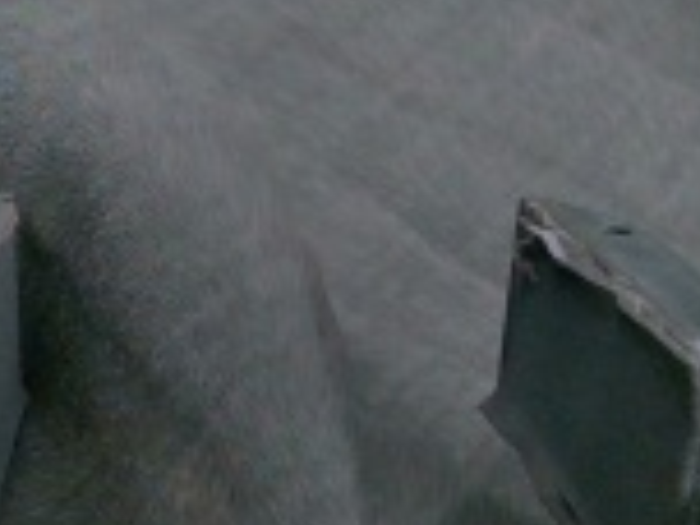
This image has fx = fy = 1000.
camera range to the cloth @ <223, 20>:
17.2cm
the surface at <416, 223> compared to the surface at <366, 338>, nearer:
the surface at <366, 338>
